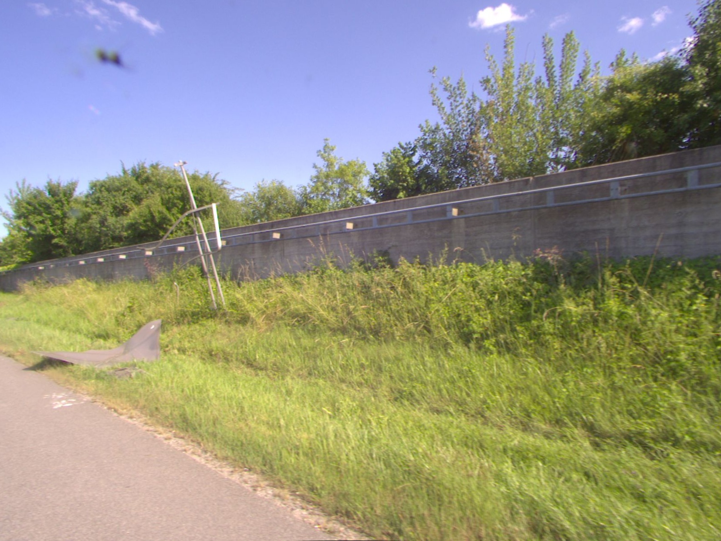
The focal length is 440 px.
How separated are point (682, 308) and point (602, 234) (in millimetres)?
1692

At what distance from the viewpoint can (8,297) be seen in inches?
1062

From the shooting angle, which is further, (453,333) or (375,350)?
(375,350)

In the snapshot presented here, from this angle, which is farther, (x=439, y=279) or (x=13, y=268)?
(x=13, y=268)

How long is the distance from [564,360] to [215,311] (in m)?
7.93

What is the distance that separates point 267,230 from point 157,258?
22.5 ft

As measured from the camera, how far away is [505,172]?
871 cm

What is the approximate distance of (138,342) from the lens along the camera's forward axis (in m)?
10.0

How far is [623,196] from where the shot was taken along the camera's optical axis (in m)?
6.02

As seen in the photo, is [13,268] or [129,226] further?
[13,268]

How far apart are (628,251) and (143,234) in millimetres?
20154

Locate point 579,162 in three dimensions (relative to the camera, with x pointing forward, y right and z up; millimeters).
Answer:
(7317, 3548, 1674)

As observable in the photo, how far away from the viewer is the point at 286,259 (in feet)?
36.4

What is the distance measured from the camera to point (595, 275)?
590 cm

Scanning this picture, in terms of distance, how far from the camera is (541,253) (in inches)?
253

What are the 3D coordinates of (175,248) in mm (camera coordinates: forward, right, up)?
(15054, -6373, 716)

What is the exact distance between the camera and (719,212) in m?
5.58

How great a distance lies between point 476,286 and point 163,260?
1230 centimetres

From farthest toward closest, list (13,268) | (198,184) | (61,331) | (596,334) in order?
(13,268) → (198,184) → (61,331) → (596,334)

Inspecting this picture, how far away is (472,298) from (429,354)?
1.18 metres

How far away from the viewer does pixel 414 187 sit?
33.8ft

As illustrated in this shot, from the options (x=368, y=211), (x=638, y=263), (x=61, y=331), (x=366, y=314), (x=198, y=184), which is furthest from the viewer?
(x=198, y=184)

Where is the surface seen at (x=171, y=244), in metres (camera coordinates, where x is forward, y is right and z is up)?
(15.19, -6.54, 0.87)
